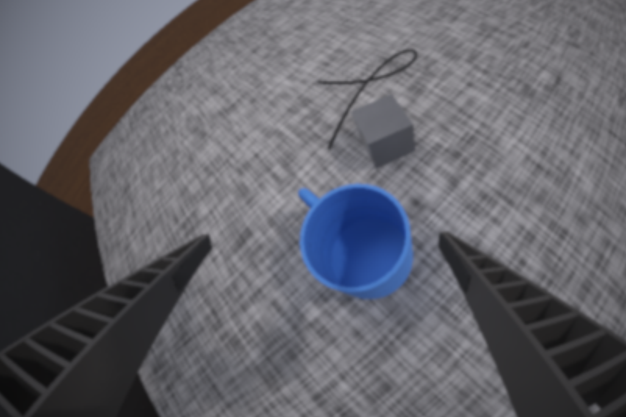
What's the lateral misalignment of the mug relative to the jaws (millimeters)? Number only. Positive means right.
23
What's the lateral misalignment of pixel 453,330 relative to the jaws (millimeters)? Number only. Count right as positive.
106
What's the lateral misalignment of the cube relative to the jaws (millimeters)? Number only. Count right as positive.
49
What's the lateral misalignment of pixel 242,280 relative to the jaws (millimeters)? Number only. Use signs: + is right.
-100
